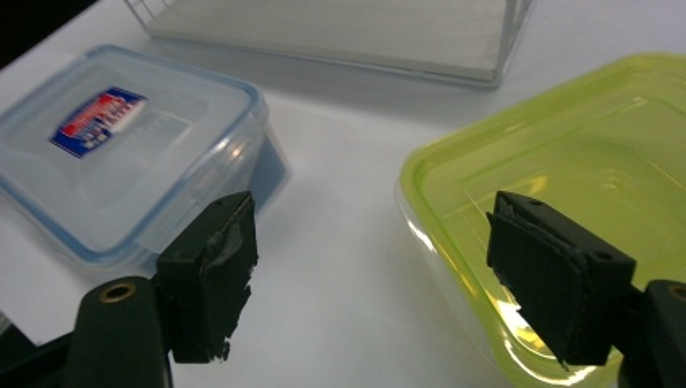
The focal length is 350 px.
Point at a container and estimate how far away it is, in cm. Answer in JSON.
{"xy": [135, 139], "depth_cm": 19.2}
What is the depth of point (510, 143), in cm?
20.4
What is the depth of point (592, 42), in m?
0.25
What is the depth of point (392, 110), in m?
0.26
